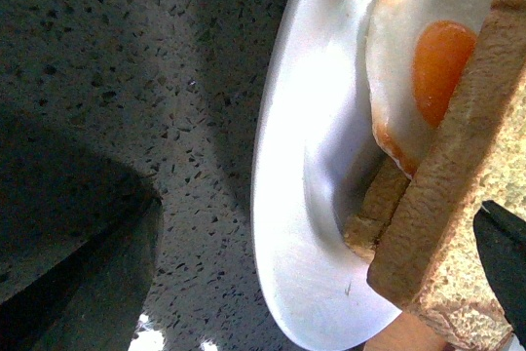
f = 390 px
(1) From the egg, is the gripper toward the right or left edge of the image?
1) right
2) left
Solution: 2)
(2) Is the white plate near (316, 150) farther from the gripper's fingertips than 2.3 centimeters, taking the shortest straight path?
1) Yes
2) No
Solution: 1)
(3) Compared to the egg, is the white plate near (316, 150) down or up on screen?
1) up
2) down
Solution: 2)
